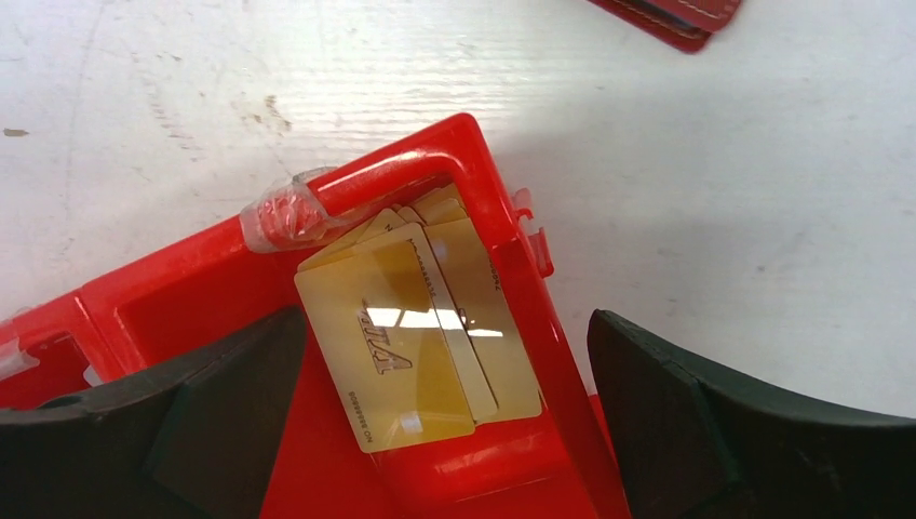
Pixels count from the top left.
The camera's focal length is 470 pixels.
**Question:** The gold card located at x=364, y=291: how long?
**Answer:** 6.8 centimeters.

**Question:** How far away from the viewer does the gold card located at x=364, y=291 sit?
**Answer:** 14.7 centimeters.

